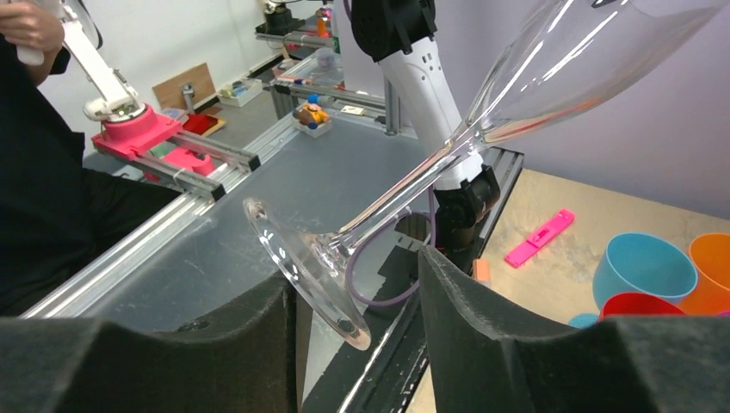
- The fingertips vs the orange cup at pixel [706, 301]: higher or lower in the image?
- higher
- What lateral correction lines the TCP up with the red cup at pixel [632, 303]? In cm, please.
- 25.9 centimeters right
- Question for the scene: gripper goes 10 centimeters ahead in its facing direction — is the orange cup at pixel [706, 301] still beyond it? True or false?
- false
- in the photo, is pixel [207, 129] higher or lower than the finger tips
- higher
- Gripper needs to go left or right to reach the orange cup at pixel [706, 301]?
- right
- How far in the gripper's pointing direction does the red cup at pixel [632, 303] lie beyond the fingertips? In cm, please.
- around 7.7 centimeters
